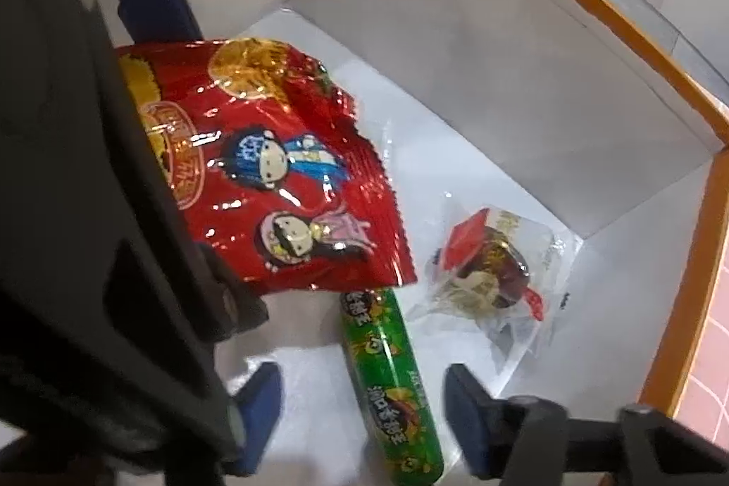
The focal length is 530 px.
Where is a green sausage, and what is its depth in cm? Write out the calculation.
Position in the image: (389, 395)
Edge pixels: (361, 404), (422, 385)
Span in pixels = sqrt((422 - 361)^2 + (404 - 385)^2) = 64 px
True span: about 2.4 cm
Depth = focal length * true span / span in pixels = 530 * 2.4 / 64 = 19.9 cm
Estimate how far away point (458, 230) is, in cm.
23.0
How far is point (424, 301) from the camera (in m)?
0.230
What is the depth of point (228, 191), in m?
0.129
